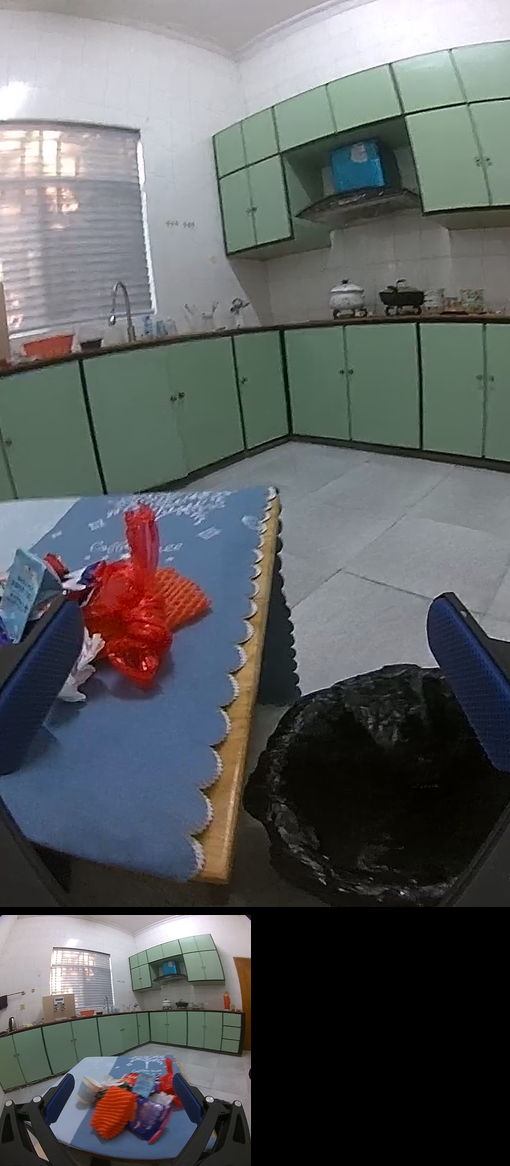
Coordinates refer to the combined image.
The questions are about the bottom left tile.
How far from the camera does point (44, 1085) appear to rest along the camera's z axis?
4.054 ft

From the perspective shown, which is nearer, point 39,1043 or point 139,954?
point 39,1043

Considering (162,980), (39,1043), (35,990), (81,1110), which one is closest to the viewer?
(81,1110)

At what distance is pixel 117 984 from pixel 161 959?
4.120 feet

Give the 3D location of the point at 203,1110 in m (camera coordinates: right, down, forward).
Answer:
(0.056, 0.050, 0.060)

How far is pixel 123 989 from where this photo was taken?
2.859 m

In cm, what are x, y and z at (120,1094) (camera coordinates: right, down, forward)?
(-1.0, 11.1, 22.9)

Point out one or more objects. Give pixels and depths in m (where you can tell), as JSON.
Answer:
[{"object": "table", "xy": [88, 1063], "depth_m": 0.648}, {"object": "orange foam net", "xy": [114, 1112]}]

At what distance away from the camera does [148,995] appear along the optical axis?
126.96 inches

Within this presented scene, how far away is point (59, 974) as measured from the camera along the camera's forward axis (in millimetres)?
1759

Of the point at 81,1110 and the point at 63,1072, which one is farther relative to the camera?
the point at 63,1072

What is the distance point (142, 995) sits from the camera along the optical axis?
337.0 centimetres

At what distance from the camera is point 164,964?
91.23 inches

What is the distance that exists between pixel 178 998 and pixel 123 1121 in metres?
2.988

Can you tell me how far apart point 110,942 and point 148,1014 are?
227.5 centimetres

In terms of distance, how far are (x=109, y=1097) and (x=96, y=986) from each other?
254.8 centimetres

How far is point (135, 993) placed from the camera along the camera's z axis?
3.143 m

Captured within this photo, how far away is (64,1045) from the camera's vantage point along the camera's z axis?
1529 mm
